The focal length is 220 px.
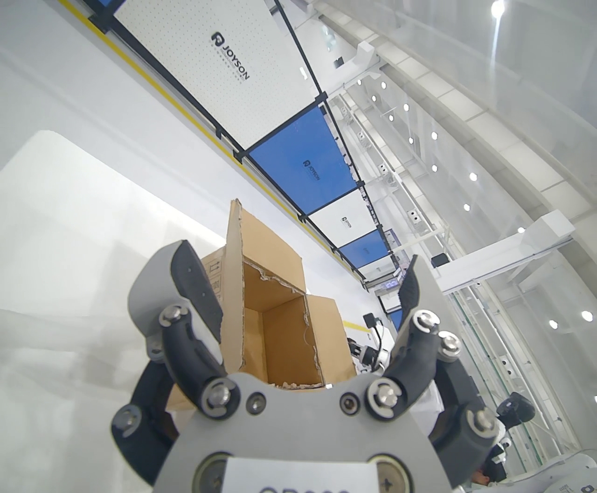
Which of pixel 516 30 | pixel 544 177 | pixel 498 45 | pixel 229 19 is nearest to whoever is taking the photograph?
pixel 229 19

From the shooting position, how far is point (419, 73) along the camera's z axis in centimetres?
545.4

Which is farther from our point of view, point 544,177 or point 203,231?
point 544,177

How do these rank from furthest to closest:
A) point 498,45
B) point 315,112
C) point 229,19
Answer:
point 498,45, point 315,112, point 229,19

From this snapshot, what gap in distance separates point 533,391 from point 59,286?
812.4 cm

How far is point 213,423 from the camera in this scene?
57 mm

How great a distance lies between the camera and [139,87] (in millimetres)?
1552

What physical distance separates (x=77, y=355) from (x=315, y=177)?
295.2 centimetres

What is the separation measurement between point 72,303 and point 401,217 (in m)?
7.217

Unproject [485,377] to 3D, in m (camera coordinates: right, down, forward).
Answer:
(4.969, 3.582, 5.720)

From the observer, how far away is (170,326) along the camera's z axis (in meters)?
0.076

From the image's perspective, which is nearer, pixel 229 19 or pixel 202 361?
pixel 202 361

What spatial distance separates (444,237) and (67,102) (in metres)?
7.506

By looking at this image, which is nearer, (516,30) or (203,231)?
(203,231)

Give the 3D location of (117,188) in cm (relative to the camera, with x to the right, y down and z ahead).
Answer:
(-37.9, -11.9, 43.6)

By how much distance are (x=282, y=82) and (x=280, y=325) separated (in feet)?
7.464

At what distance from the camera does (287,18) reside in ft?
5.649

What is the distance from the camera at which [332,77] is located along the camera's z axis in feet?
19.749

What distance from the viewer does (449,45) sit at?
14.617 ft

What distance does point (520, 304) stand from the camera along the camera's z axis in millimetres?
5462

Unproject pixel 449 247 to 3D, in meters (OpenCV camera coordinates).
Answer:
(4.134, 0.007, 6.183)

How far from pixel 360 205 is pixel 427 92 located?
168.23 inches

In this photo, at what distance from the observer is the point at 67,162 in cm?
36.7
